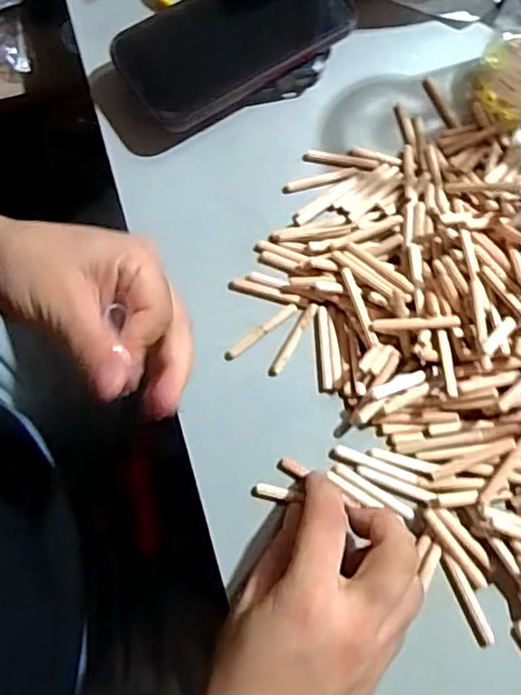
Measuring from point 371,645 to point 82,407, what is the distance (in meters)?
0.37

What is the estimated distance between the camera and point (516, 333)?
1.122 ft

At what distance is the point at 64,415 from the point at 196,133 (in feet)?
1.01

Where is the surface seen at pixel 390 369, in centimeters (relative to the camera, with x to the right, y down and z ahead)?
(7.8, 0.6, 36.6)

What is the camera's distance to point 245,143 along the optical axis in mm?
404

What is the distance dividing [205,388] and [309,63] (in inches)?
8.95

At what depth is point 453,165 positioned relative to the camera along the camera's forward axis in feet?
1.25

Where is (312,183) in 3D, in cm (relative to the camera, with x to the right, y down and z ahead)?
(3.6, -11.5, 39.7)

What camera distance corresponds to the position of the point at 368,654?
31.0 centimetres

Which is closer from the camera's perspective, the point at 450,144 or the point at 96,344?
the point at 96,344

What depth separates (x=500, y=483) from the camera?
1.185ft

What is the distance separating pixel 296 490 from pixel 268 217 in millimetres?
166

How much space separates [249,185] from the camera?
0.40 metres

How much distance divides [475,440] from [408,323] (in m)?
0.08

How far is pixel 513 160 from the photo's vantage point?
38.2 cm

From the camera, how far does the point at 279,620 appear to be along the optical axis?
30.5 centimetres

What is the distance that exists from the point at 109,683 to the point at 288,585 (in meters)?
0.29

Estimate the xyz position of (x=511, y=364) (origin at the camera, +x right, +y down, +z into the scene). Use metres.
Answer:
(0.143, 0.004, 0.348)

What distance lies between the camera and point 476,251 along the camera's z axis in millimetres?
353
